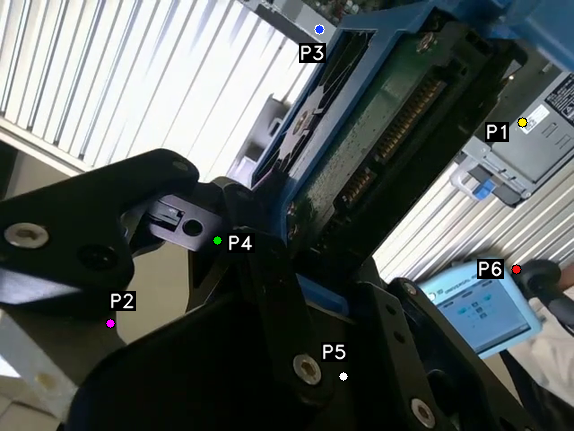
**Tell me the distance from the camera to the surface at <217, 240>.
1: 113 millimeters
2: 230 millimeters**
1: 113 millimeters

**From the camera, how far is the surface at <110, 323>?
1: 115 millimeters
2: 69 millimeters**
2: 69 millimeters

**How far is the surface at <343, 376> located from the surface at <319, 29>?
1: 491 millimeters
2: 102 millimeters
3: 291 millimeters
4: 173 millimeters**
3: 291 millimeters

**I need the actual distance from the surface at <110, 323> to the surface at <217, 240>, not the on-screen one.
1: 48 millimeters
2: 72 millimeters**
1: 48 millimeters

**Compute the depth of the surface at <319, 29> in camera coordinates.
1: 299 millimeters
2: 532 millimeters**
1: 299 millimeters

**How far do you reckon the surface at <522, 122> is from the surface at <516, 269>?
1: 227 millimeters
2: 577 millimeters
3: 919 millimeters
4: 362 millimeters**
4: 362 millimeters

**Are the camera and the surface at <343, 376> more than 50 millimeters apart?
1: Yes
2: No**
1: Yes

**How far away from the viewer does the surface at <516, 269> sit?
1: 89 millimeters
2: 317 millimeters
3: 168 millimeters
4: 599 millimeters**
4: 599 millimeters

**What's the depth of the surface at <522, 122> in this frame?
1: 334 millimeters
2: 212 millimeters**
1: 334 millimeters

